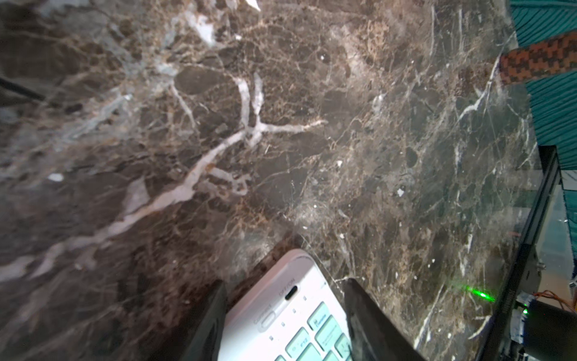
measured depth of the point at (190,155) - 9.0 cm
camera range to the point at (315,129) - 12.2 cm
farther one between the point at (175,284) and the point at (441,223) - the point at (441,223)
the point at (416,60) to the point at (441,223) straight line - 14.1 cm
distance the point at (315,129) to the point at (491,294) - 31.7 cm
